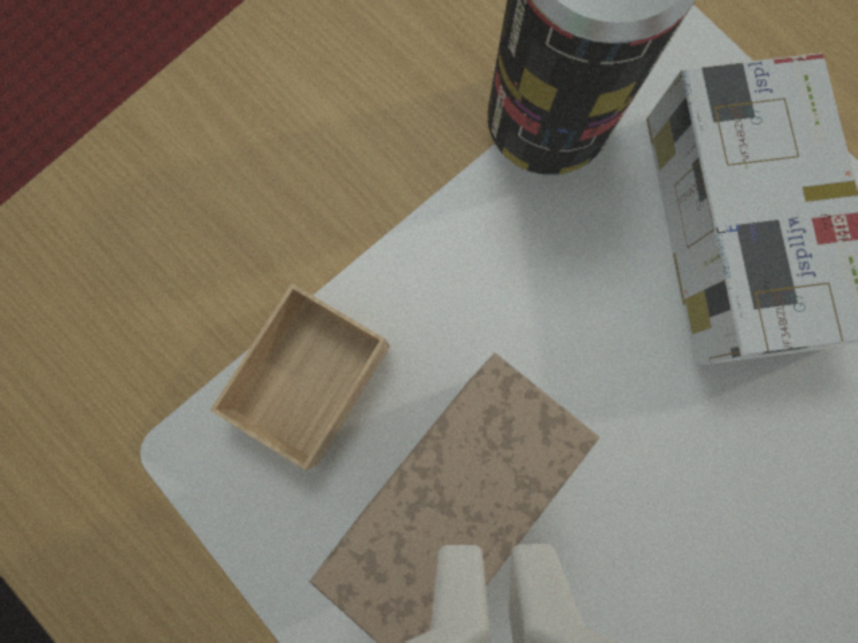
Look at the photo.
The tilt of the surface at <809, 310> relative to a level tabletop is 0°.
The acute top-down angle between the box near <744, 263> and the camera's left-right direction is 83°.
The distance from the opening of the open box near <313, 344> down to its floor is 3 cm.
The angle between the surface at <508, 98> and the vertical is 0°.
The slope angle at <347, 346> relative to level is 0°.
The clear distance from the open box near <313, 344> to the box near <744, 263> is 15 cm.
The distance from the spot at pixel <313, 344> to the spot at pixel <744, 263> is 20 cm.
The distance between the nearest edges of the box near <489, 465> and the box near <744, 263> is 9 cm.
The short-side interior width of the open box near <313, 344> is 5 cm.
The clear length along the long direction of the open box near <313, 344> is 7 cm.
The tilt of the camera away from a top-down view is 9°.
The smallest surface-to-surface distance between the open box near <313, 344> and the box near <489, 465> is 3 cm.
